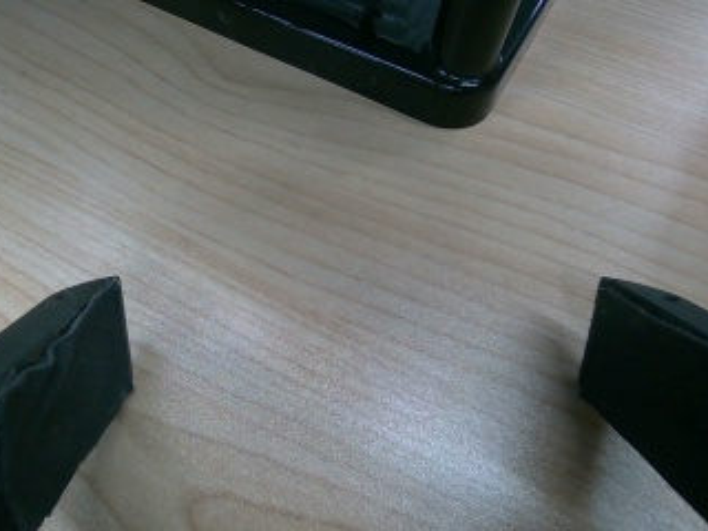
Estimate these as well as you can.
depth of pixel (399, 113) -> roughly 5.0 in
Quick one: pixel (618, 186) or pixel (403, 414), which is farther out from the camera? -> pixel (618, 186)
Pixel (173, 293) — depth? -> roughly 3.9 in
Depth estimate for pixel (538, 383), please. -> roughly 3.8 in
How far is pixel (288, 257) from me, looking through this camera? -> roughly 4.2 in
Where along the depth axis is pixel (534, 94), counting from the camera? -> roughly 5.3 in
